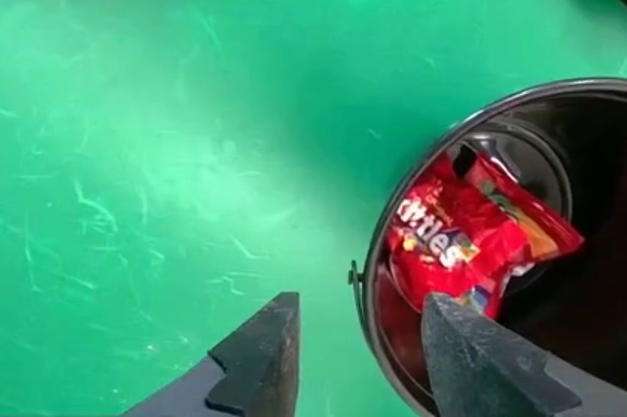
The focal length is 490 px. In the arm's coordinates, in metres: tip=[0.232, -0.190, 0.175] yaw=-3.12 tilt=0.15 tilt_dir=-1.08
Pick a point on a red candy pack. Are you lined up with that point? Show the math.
Red candy pack: at (474, 228)
Where the gripper would land: (373, 252)
Gap right in the image ≈ 0.051 m
Gap up in the image ≈ -0.006 m (as if seen from straight overhead; perspective puts the point's pixel above the landing spot)
Image right, in the arm's axes = (cos(yaw), sin(yaw)) = (cos(-3.12), sin(-3.12)) = (-1.000, -0.022)
Image up, in the arm's axes = (-sin(yaw), cos(yaw)) = (0.022, -1.000)
Move = gap right × image right + gap up × image up = 0.051 × (-1.000, -0.022) + (-0.006) × (0.022, -1.000) = (-0.051, 0.005) m
Goal = tip + move = (0.232, -0.190) + (-0.051, 0.005) = (0.181, -0.185) m
Distance to move = √((-0.051)² + 0.005²) = 0.051 m
Lined up (within 0.02 m)? 0.051 ≥ 0.02, so no
